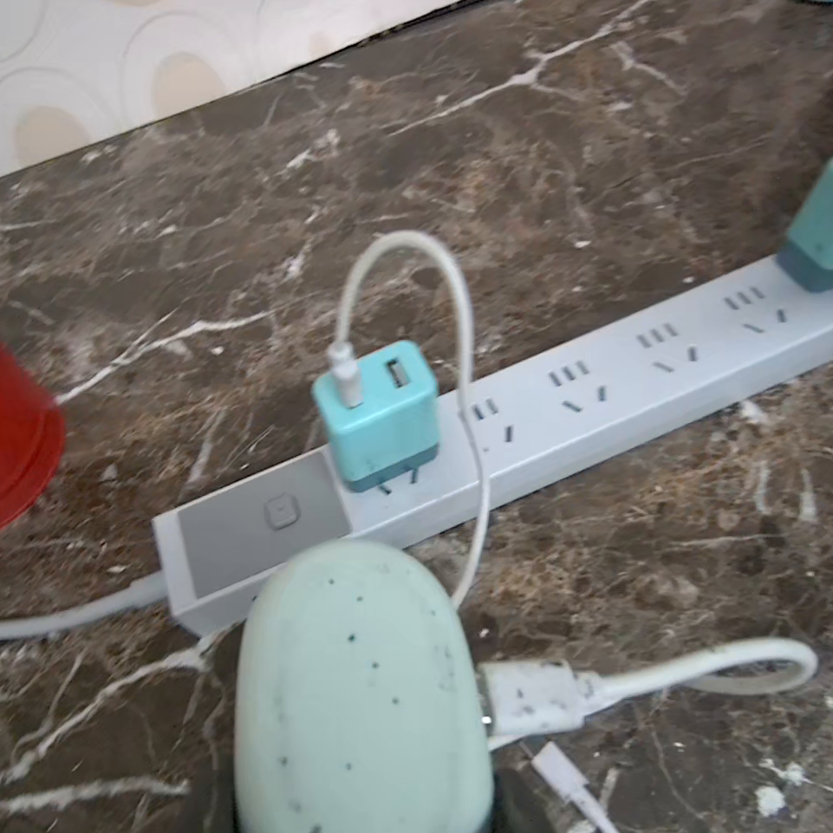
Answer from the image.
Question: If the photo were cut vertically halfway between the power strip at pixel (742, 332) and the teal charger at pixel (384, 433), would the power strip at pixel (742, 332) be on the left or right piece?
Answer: right

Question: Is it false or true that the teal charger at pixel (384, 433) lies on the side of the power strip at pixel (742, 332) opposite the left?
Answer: false

